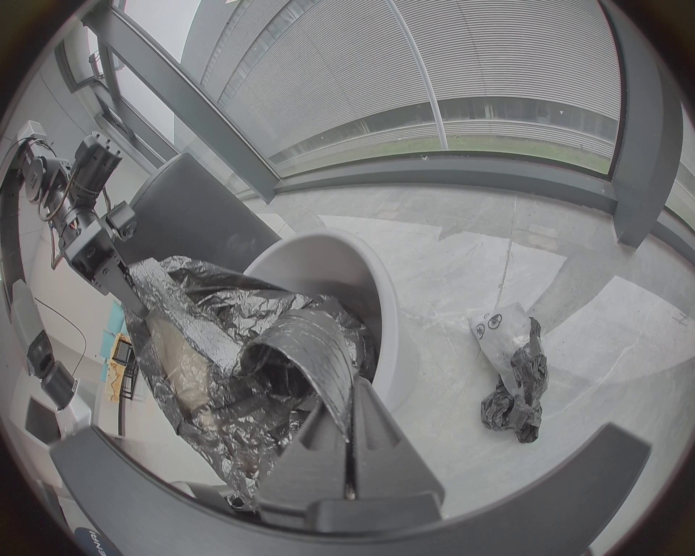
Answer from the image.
(1) From the camera, how far is the spot at pixel column 394, row 224 in centimetres?
Solution: 46.0 centimetres
(2) depth of the spot at pixel column 363, row 121
Report lengths in centimetres.
Solution: 46.2 centimetres
(3) Tell me how far into the scene the spot at pixel column 470, row 303 sits, measured from the camera. Report lengths in centimetres.
Solution: 29.0 centimetres
(4) How far from the camera would you say the spot at pixel column 442, row 117 is in centimetres?
Solution: 34.0 centimetres
